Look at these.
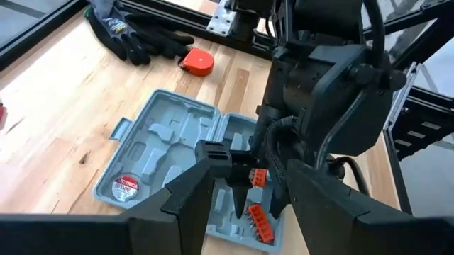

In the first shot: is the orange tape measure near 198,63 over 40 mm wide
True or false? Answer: true
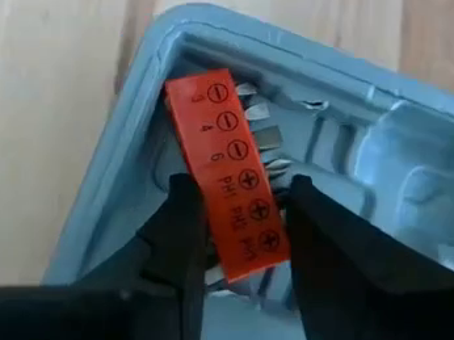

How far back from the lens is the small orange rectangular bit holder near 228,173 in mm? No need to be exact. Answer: The small orange rectangular bit holder near 228,173 sits about 99 mm away.
